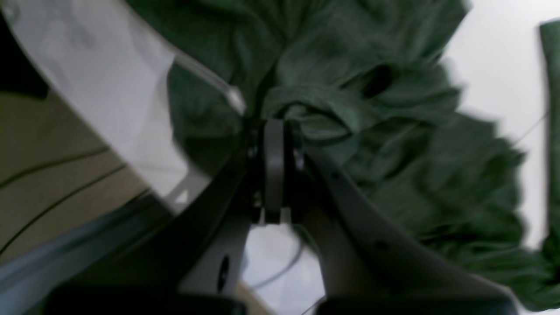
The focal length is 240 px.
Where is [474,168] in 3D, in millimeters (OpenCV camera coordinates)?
(199, 11, 245)

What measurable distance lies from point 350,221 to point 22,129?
4.908 feet

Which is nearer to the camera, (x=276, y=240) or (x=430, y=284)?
(x=430, y=284)

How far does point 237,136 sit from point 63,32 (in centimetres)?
20.6

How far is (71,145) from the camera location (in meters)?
1.030

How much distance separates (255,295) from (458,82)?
0.316 metres

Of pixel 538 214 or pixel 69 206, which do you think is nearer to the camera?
pixel 538 214

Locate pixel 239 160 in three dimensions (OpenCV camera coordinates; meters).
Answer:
(-0.016, 0.001, 0.092)

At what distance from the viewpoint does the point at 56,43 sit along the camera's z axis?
243 millimetres

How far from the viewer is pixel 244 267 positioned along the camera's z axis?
10.82 inches

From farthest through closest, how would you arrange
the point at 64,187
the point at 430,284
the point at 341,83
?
the point at 64,187 > the point at 341,83 > the point at 430,284

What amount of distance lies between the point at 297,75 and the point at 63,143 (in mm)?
1251

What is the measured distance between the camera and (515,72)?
0.234 metres

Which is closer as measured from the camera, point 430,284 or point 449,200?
point 430,284

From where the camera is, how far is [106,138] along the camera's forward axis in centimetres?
25.6

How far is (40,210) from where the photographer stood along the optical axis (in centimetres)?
106.9

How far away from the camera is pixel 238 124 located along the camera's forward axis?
0.248 m

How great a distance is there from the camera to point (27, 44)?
0.244 meters

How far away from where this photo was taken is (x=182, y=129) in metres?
0.252

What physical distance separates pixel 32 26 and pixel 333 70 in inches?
12.21

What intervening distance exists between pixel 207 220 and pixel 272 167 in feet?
0.117

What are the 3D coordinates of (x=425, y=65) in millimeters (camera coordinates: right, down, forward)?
(143, -91, 237)

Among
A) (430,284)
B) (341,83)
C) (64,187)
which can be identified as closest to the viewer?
(430,284)
